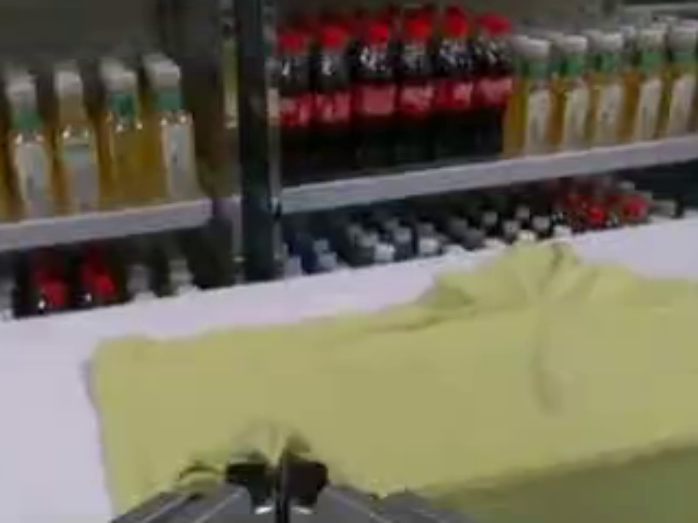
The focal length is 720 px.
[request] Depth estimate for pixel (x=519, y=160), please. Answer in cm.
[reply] 128.7cm
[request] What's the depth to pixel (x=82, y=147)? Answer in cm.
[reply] 100.7cm
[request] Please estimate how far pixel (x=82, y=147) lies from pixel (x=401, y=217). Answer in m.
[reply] 0.666m
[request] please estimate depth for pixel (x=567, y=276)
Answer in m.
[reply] 0.649m
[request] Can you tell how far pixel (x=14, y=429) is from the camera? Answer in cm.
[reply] 40.9cm
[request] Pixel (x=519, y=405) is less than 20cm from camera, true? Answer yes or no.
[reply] No
